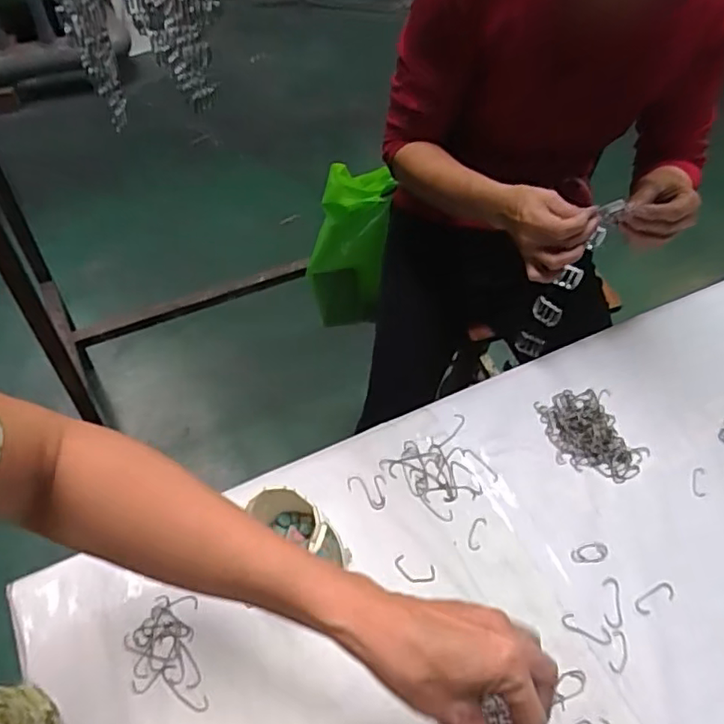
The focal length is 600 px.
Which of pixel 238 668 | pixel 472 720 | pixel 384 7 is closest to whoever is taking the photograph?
pixel 472 720

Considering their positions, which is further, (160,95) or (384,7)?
(384,7)

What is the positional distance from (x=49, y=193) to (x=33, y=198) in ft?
0.15

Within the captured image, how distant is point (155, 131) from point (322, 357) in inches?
42.33

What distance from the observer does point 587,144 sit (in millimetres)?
857

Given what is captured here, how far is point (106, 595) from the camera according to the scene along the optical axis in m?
0.54

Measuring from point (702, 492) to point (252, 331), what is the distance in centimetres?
117.2

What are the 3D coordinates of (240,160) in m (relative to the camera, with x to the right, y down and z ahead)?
(-0.434, -0.716, 2.142)

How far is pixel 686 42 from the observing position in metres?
0.71

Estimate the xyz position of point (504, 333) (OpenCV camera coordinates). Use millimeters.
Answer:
(233, -47, 987)

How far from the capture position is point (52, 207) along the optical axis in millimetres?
1690

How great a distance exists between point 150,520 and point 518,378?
0.50 meters

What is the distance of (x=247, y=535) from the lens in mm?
333

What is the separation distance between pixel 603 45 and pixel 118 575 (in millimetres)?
787

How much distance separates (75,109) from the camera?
6.073 feet

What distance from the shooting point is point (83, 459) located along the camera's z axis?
0.34m

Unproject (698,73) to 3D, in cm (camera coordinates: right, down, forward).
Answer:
(41.9, -35.9, 75.0)

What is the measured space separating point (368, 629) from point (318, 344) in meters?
1.28

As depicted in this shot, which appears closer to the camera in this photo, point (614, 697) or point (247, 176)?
point (614, 697)

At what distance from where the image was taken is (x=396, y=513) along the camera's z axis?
0.61 metres

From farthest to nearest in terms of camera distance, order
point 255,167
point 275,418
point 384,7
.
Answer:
point 384,7
point 255,167
point 275,418

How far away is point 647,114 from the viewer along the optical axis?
0.81 meters
